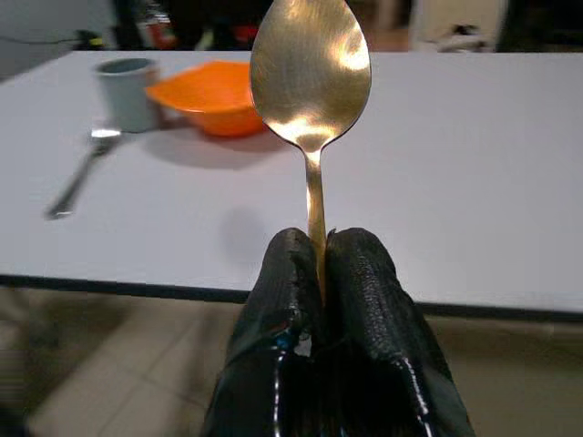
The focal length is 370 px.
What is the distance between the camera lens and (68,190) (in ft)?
1.248

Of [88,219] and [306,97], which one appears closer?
[306,97]

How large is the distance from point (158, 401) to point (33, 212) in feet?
2.194

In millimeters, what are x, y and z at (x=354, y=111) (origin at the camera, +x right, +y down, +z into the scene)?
(21, -34, 123)

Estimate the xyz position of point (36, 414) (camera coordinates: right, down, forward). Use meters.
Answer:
(-0.584, 0.461, 0.845)

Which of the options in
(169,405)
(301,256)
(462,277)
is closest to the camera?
(301,256)

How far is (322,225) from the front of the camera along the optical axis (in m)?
0.105

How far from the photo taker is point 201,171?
406 mm

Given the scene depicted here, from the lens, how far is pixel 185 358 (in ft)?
3.046

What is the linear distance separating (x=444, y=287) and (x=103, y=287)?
254 millimetres

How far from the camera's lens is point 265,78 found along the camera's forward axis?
124 millimetres

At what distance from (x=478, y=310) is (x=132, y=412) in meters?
0.857

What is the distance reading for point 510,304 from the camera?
0.251 meters

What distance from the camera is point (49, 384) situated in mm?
893

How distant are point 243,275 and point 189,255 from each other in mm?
52

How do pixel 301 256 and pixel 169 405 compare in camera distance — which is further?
pixel 169 405

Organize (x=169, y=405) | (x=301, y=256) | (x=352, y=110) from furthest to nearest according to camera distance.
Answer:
1. (x=169, y=405)
2. (x=352, y=110)
3. (x=301, y=256)

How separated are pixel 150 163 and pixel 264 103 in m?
0.334

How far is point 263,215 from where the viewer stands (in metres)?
0.337

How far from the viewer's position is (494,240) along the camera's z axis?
30.2 cm

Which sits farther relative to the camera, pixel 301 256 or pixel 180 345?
pixel 180 345

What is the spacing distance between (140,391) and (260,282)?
0.960 meters

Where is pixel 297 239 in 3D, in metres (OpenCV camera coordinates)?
(0.001, 0.006, 0.088)
